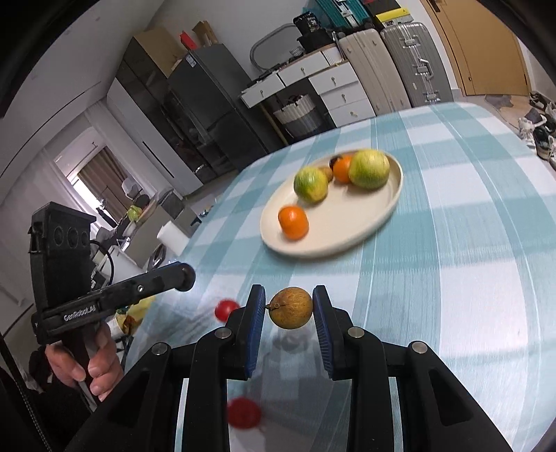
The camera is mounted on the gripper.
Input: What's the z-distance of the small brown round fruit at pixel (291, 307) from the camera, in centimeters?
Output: 12.9 cm
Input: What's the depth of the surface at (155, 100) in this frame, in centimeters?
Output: 197.0 cm
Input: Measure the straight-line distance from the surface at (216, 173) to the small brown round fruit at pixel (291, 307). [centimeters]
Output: 301.3 cm
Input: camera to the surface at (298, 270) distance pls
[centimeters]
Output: 25.5 cm
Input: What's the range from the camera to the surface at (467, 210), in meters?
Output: 0.170 m
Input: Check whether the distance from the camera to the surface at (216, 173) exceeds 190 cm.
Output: yes
